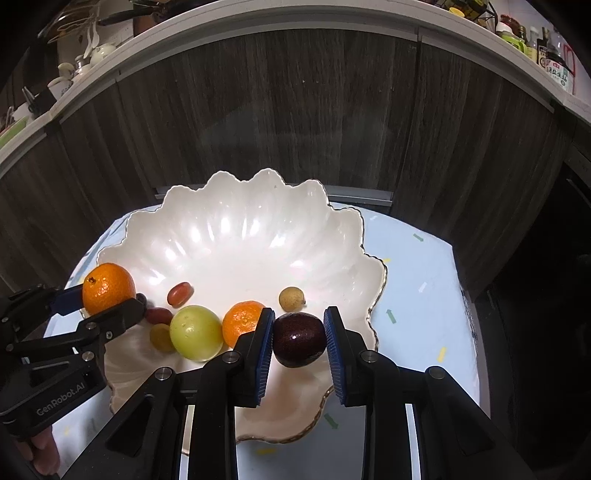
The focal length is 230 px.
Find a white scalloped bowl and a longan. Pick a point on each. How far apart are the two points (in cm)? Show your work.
White scalloped bowl: at (243, 236), depth ~ 26.9 cm
Longan: at (291, 297), depth ~ 20.0 cm
Difference across the image ~ 8.5 cm
Depth difference = 26.9 - 20.0 = 6.9 cm
Distance = sqrt(difference across the image**2 + depth difference**2) = sqrt(8.5**2 + 6.9**2) = 10.9 cm
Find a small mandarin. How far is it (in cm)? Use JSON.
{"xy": [242, 321], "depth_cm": 16.8}
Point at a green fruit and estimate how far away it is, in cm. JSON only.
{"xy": [195, 332], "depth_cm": 15.7}
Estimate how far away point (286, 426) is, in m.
0.104
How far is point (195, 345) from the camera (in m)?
0.157
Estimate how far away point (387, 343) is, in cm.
18.5
